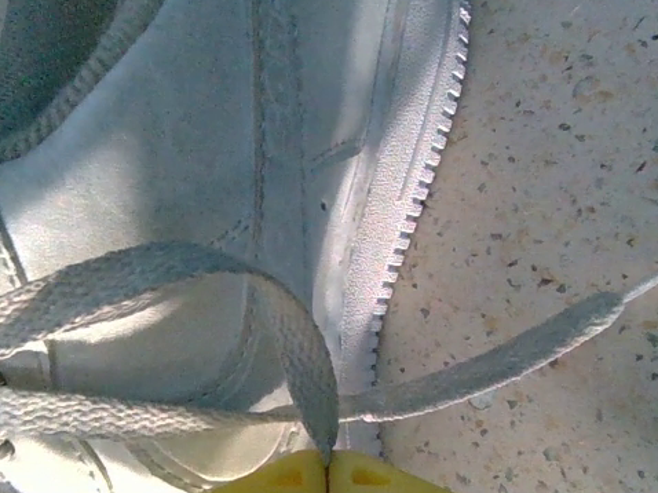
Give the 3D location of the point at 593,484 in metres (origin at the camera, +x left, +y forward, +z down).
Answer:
(-0.060, 0.119, 0.054)

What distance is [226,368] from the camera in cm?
9.4

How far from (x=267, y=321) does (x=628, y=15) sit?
11.1 centimetres

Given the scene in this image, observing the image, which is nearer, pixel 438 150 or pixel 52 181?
pixel 52 181

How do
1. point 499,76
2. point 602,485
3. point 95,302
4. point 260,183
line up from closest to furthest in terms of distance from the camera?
1. point 95,302
2. point 260,183
3. point 602,485
4. point 499,76

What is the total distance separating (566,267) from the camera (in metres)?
0.129

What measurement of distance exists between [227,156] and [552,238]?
0.279 feet

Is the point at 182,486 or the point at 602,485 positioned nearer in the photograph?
the point at 182,486

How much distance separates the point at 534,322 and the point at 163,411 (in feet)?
0.296

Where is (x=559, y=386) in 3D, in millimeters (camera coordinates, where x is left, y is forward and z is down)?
(-55, 126, 33)

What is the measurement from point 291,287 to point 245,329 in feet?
0.045

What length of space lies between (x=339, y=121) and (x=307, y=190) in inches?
0.66

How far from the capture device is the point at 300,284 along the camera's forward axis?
10.7 centimetres

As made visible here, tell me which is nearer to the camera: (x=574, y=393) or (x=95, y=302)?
(x=95, y=302)

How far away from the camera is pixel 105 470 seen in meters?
0.087

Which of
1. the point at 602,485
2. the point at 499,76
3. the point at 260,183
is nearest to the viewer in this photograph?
the point at 260,183

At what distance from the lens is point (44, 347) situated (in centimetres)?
7.8

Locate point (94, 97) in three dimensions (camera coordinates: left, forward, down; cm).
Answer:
(3.3, 7.5, -2.1)

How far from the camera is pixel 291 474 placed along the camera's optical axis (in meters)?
0.079

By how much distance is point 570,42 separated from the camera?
0.448 ft

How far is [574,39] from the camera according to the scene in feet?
0.446

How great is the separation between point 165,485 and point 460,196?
101 mm

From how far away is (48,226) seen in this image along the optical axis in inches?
2.91
